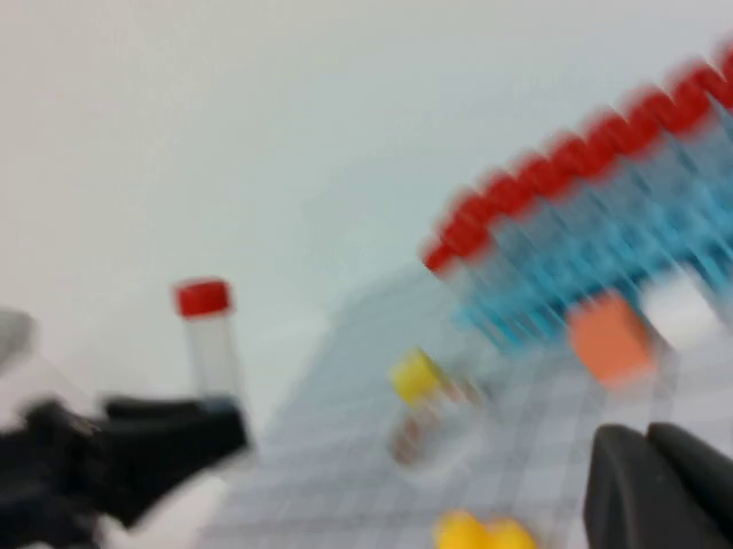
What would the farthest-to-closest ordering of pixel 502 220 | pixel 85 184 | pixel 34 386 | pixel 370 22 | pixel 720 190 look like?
pixel 34 386, pixel 85 184, pixel 370 22, pixel 502 220, pixel 720 190

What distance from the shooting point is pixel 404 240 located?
83.5 cm

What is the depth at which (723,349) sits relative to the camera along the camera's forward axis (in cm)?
39.3

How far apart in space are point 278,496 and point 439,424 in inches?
7.23

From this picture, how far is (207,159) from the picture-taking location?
891mm

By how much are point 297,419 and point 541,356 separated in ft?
1.014

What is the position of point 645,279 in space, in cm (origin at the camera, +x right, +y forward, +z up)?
(18.3, 44.4, 0.3)

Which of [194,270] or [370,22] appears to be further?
[194,270]

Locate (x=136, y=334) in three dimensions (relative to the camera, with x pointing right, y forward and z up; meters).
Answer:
(-0.393, 1.239, -0.091)

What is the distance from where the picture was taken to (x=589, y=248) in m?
0.477

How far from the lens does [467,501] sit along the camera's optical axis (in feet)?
1.465

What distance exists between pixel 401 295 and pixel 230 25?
35.0 centimetres

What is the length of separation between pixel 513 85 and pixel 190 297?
48.5cm

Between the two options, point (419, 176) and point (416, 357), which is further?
point (419, 176)

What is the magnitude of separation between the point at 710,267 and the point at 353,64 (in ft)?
1.402

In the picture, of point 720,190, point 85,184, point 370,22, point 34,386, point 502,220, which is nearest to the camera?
point 720,190

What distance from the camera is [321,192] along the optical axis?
84.4cm

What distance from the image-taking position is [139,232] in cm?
104.6

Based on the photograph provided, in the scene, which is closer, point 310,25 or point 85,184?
point 310,25

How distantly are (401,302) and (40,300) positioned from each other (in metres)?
0.825

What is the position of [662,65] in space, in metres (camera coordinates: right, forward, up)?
(0.255, 0.585, 0.183)

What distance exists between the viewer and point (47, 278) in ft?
4.058

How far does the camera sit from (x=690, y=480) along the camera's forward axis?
93 mm
